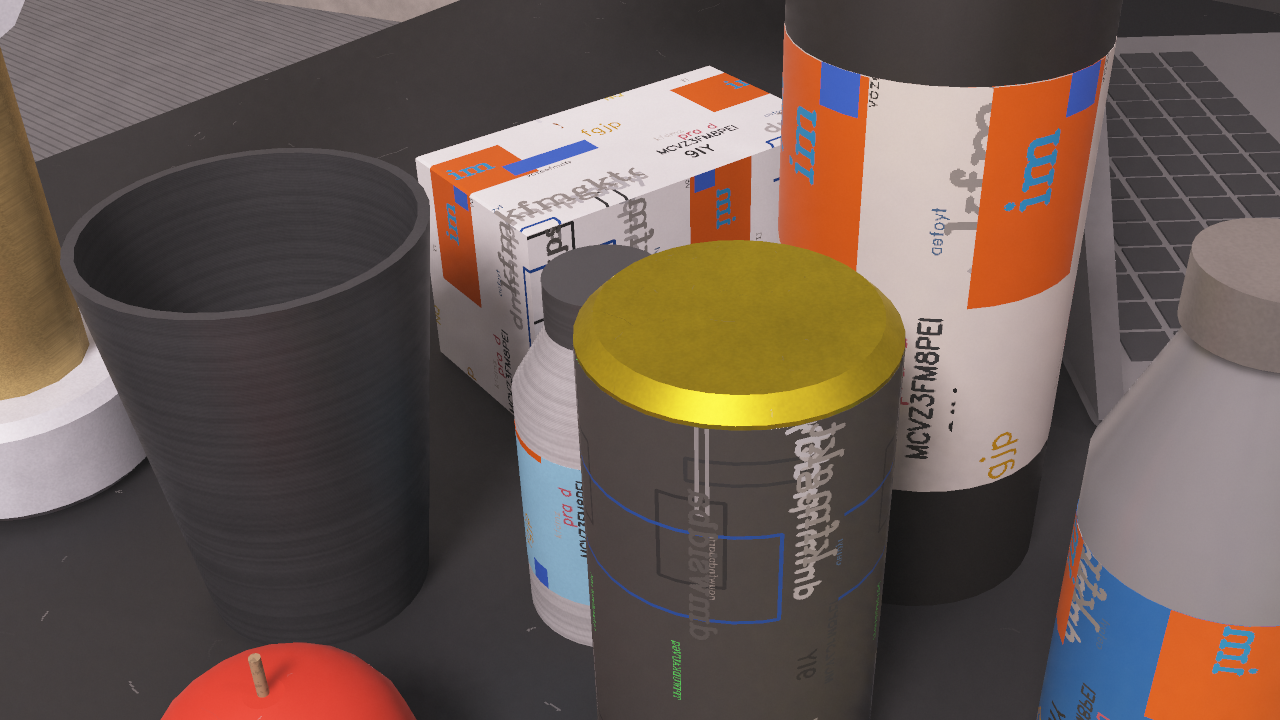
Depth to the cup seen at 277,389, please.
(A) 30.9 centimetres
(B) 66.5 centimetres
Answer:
(A)
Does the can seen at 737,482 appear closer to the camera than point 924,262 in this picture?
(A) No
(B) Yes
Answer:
(B)
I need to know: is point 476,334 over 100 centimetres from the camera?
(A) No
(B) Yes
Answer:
(A)
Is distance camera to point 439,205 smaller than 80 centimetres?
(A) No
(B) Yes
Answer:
(B)
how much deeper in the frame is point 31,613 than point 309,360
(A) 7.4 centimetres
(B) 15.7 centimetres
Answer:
(A)
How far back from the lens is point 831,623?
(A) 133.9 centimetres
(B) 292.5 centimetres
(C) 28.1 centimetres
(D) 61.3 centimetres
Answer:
(C)
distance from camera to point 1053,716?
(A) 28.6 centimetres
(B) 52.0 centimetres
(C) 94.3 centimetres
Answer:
(A)
